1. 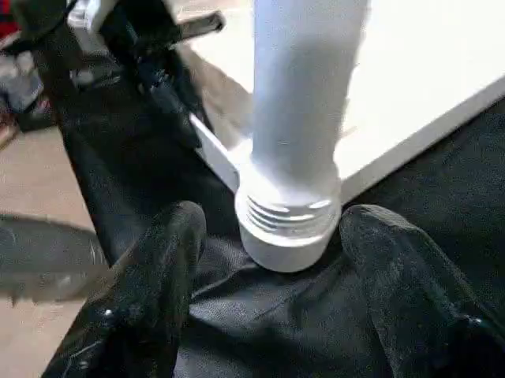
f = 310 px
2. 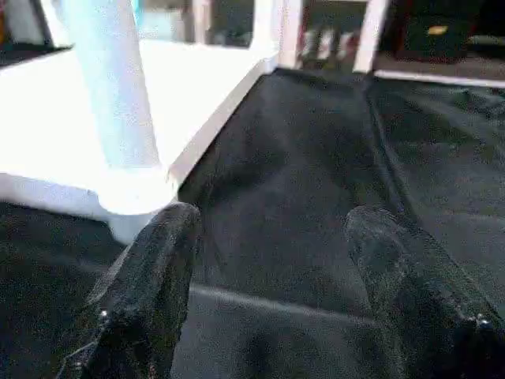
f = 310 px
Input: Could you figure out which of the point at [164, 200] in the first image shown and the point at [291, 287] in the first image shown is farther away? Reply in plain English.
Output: My answer is the point at [164, 200] in the first image shown.
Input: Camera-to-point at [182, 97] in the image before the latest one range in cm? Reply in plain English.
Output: 22.8 cm.
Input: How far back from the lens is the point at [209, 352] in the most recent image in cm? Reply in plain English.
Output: That's 18.3 cm.
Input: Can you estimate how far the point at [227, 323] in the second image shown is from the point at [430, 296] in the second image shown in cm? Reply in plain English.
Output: Close to 15.5 cm.
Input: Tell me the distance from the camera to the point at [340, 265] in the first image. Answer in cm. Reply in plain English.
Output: About 21.1 cm from the camera.
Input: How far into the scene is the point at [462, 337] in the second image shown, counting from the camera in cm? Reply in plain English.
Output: Roughly 6.1 cm.
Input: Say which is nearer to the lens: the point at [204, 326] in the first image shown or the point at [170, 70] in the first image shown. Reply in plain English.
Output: The point at [204, 326] in the first image shown is the nearer one.
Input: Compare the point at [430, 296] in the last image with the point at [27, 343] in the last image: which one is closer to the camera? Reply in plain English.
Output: That's the point at [430, 296] in the last image.
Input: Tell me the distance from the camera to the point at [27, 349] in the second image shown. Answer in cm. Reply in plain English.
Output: 17.9 cm from the camera.
